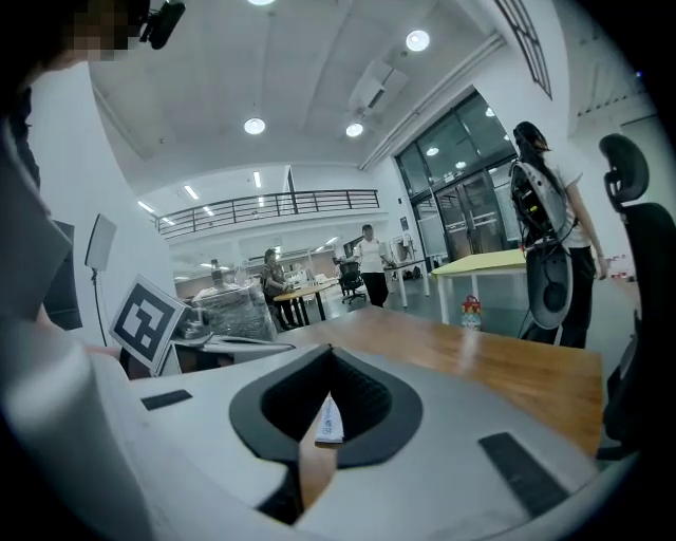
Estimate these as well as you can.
Input: Does the spot at [326, 200] appear deeper in the image than the spot at [249, 356]? True or false?
Output: true
Input: Between the spot at [364, 142] and the spot at [230, 164], which is further from where the shot was taken?
Output: Probably the spot at [364, 142].
Input: How much distance separates the camera from the spot at [374, 122]?
Output: About 3.75 m from the camera.
Input: camera to the spot at [355, 193] distance pls
Output: Estimated at 5.20 m.
